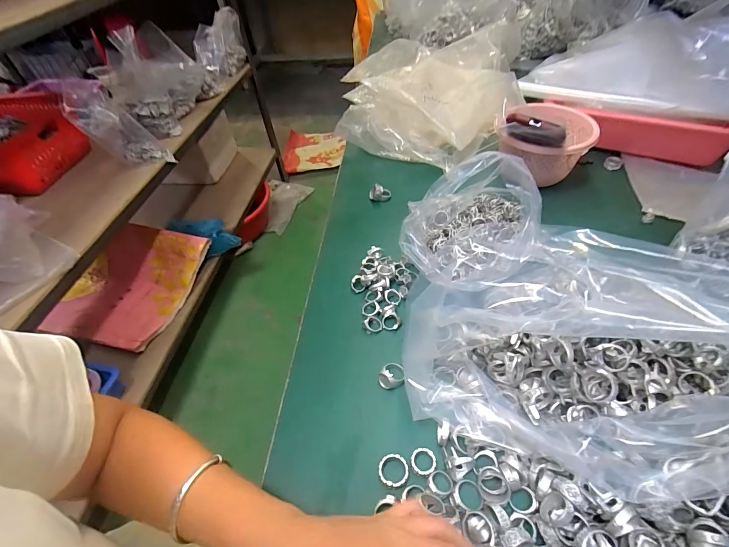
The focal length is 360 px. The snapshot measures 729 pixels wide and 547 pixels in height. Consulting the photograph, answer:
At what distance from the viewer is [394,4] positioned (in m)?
1.05

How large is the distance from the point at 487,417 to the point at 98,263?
129.0cm

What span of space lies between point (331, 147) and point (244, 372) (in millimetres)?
1275

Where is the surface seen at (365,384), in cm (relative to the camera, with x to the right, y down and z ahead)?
(0.2, 12.0, 39.1)

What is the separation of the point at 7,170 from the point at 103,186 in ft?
0.66

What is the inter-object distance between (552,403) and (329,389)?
0.703ft

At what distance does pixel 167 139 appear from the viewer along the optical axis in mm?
1065

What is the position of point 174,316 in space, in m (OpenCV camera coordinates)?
(-0.586, 0.131, 1.120)

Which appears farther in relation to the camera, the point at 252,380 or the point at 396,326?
the point at 252,380

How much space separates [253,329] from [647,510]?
121.3 centimetres

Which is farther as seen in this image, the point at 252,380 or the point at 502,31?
the point at 252,380

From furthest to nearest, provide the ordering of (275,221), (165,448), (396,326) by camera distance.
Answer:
(275,221) → (396,326) → (165,448)

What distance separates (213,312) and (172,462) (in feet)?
3.76

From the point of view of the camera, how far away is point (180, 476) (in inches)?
11.16

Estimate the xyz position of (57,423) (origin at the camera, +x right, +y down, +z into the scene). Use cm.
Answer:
(-20.1, 9.8, 23.7)

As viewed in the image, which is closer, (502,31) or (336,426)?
(336,426)

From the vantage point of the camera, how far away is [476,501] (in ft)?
1.03

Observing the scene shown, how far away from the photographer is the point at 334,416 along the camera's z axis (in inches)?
14.54

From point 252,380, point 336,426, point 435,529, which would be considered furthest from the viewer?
point 252,380

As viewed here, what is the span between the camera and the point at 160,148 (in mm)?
1000

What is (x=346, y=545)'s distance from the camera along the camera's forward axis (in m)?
0.21

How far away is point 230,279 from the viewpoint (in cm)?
147.1

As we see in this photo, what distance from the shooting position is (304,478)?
33.8 cm
